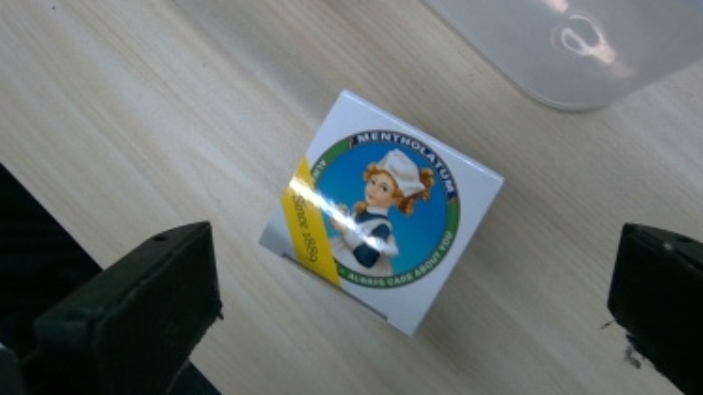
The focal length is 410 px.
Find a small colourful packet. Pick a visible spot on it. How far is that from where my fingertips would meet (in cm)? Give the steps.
Where the fingertips would meet: at (409, 234), depth ≈ 11.2 cm
Small colourful packet: at (388, 198), depth ≈ 9.7 cm
Forward = object depth − fingertip depth = 9.7 − 11.2 = -1.5 cm
Right of the fingertips ≈ -0.6 cm
Down from the fingertips ≈ -0.9 cm
Straight-line distance = √(forward² + right² + down²) = √((-1.5)² + (-0.6)² + (-0.9)²) = 1.8 cm
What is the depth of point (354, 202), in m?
0.10
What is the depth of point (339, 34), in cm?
16.3
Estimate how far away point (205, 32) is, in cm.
17.0
